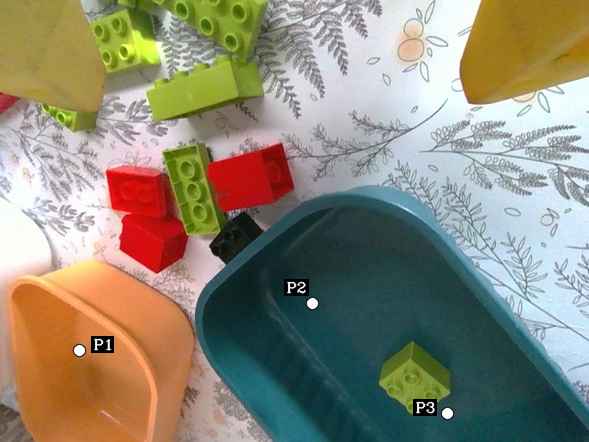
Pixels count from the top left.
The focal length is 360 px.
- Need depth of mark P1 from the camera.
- approximately 399 millimetres
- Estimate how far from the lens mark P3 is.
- approximately 245 millimetres
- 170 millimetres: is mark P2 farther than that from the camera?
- yep
